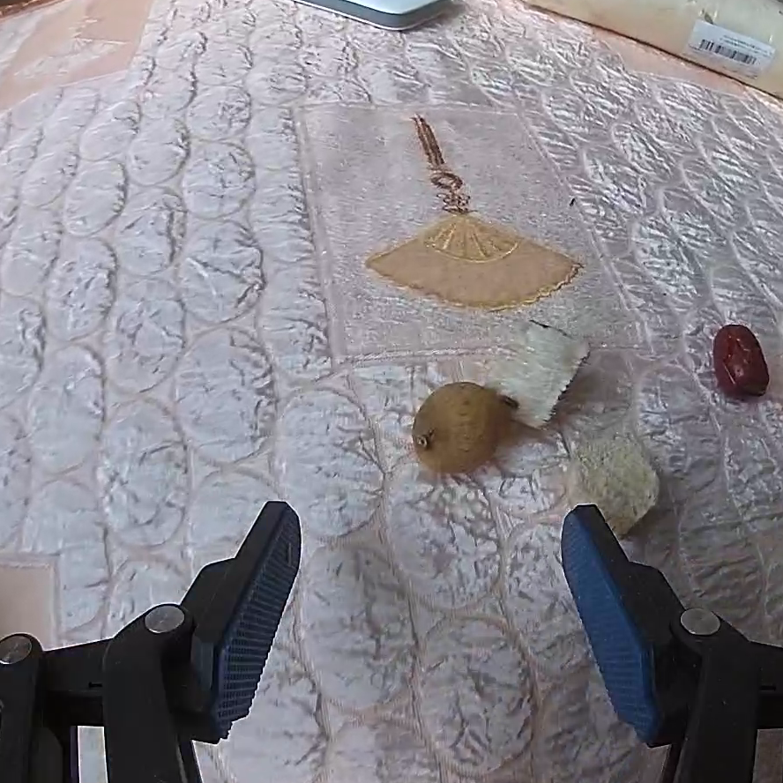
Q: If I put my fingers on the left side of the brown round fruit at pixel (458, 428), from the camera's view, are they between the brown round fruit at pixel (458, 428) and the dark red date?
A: No
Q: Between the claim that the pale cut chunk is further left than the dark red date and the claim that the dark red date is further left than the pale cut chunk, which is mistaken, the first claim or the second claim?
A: The second claim
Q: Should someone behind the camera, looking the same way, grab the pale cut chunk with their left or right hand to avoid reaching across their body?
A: Right
